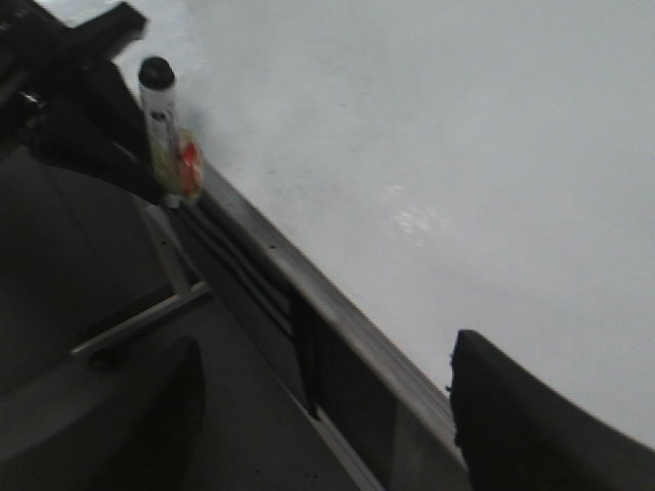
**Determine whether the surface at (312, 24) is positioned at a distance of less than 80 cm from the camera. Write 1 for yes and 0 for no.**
1

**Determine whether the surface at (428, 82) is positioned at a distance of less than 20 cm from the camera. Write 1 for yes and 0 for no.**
0

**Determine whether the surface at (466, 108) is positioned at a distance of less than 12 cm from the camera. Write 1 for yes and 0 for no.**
0

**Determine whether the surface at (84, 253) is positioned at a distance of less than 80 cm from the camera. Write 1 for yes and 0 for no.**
0

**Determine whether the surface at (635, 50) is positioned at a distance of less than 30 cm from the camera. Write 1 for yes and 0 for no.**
1

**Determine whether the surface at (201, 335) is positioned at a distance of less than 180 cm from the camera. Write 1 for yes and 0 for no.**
1

